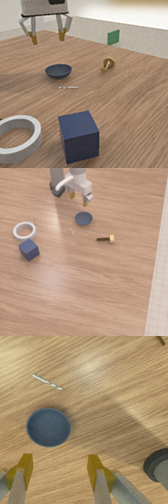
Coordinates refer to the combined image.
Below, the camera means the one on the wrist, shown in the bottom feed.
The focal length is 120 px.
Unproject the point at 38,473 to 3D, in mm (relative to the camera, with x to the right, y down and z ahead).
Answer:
(-114, 133, 290)

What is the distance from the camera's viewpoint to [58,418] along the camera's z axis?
0.773 ft

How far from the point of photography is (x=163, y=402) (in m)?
0.267

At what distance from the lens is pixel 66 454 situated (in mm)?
280

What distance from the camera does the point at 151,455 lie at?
31.6 cm

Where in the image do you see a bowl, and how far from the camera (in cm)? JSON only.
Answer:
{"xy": [48, 427], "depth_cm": 24.1}

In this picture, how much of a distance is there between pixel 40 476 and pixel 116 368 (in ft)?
0.944

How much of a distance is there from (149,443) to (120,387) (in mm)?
150

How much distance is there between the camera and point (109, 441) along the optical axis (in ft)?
0.932

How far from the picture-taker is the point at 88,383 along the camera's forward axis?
0.737ft

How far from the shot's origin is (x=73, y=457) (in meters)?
0.287

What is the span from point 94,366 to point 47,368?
0.078 meters

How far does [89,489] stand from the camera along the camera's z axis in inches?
13.39

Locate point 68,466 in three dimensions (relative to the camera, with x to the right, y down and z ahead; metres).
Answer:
(-0.040, 0.113, 0.296)
